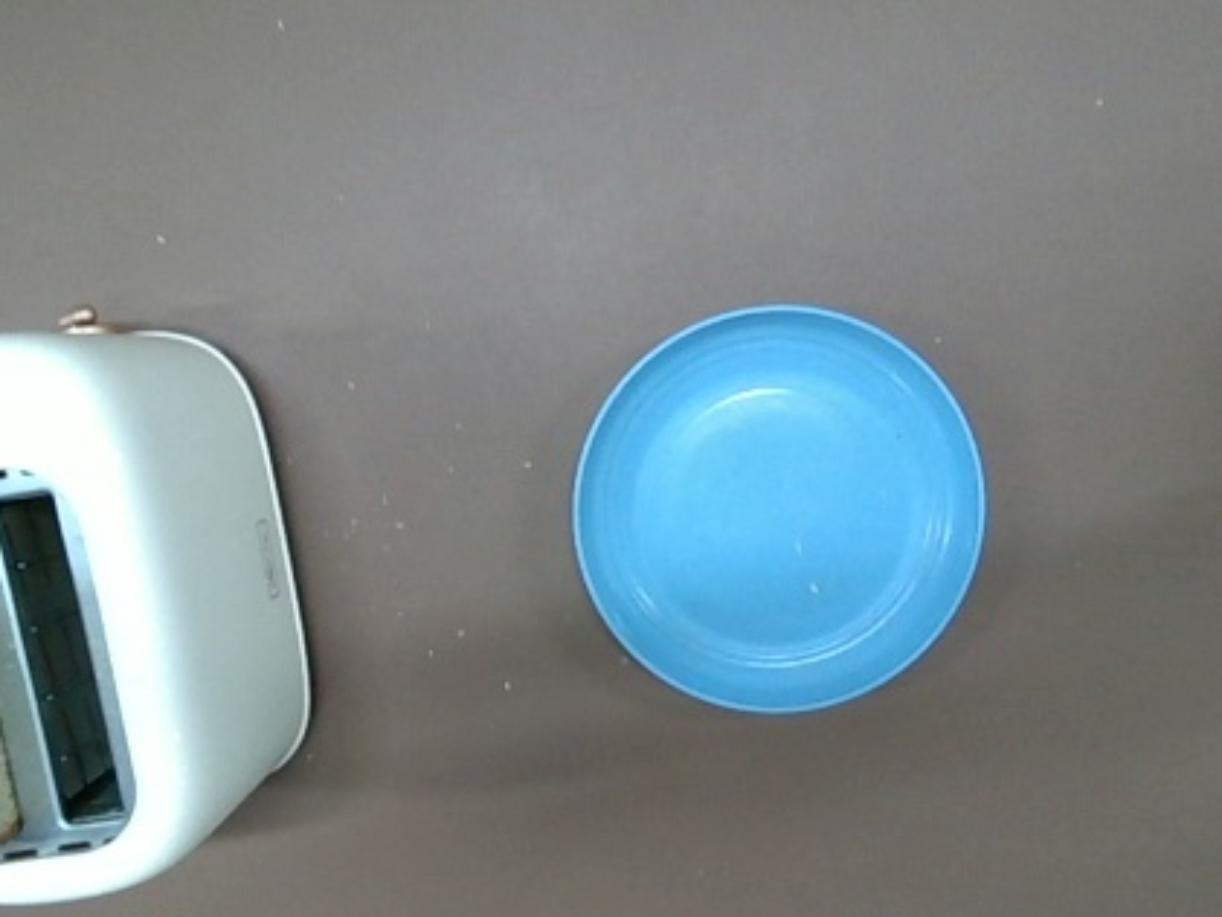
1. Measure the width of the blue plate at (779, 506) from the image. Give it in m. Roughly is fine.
About 0.20 m, judging by the image.
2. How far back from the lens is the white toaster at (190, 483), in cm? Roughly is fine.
Looks like 46 cm.
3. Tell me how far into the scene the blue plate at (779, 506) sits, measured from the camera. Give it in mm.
Depth: 562 mm.
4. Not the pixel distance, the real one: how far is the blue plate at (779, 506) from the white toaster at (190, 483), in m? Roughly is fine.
The distance is about 0.28 m.
